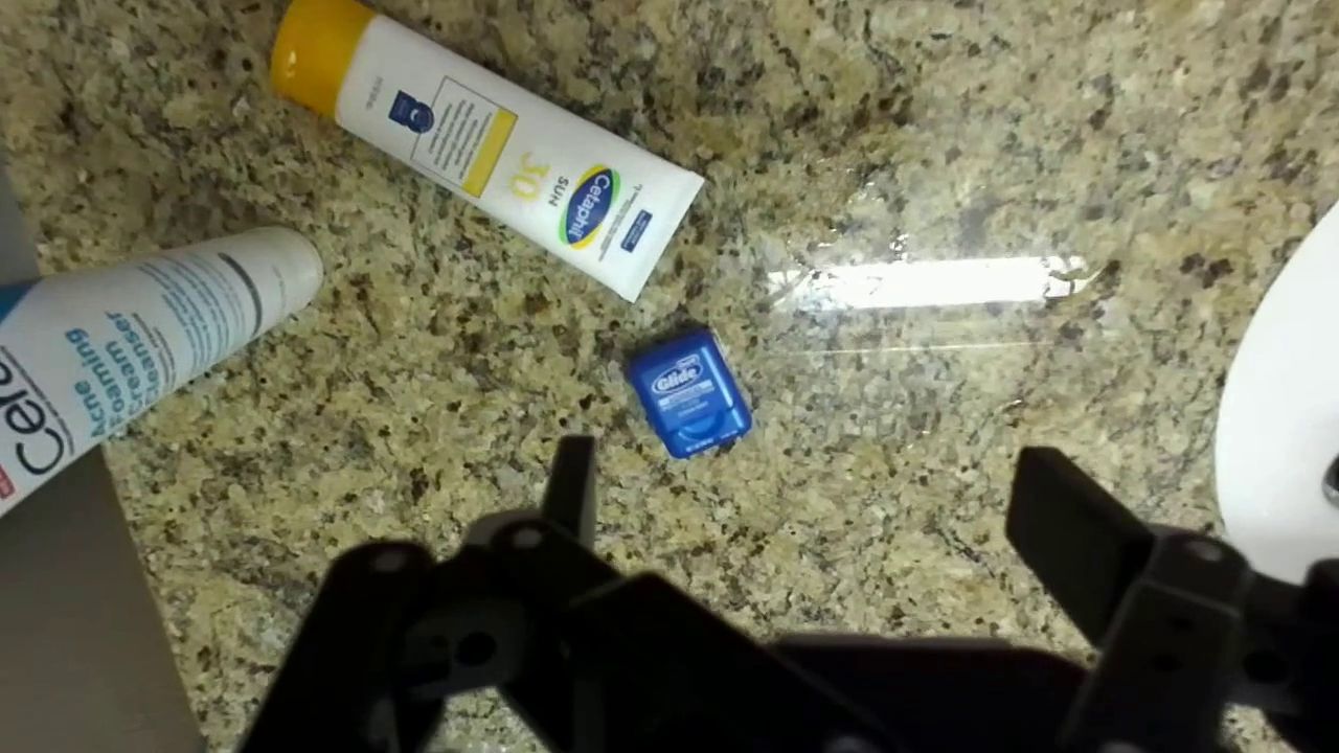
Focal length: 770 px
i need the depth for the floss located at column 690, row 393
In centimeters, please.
The depth is 33.3 centimeters.

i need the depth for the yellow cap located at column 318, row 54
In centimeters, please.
The depth is 27.9 centimeters.

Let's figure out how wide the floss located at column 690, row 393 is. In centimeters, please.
Around 4.2 centimeters, I'd say.

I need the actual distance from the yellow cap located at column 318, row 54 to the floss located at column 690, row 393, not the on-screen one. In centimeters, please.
Just about 19.2 centimeters.

